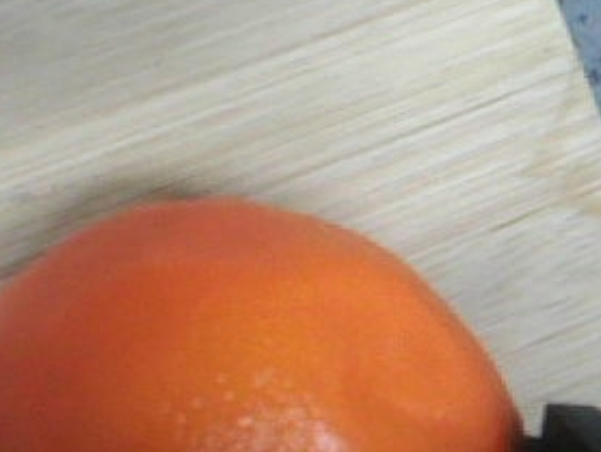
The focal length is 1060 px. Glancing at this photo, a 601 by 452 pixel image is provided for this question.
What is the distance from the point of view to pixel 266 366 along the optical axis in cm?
9.6

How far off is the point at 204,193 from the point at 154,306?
6.1 cm

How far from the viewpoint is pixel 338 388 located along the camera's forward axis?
0.097 m

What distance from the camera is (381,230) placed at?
0.543 ft

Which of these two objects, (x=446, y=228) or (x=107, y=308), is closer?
(x=107, y=308)

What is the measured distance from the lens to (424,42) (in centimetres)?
17.0

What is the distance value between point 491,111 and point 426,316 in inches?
2.74

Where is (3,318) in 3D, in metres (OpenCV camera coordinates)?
(-0.030, 0.010, 0.107)

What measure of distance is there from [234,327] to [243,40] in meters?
0.076

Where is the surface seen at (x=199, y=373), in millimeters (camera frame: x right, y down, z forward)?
(-9, 13, 94)

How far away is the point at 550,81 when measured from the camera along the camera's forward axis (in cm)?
17.5

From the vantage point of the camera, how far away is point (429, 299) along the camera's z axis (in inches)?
4.52

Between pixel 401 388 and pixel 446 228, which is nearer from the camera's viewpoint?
pixel 401 388

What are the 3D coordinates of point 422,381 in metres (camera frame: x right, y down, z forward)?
(0.012, 0.015, 0.103)

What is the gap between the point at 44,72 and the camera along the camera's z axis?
155 millimetres

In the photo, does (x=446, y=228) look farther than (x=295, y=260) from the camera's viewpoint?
Yes

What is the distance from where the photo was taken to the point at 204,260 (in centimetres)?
10.4

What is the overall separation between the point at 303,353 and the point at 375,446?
0.41 inches

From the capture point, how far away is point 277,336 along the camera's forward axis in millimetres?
97

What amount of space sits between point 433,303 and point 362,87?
0.060 metres

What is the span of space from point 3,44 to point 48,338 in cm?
6.8
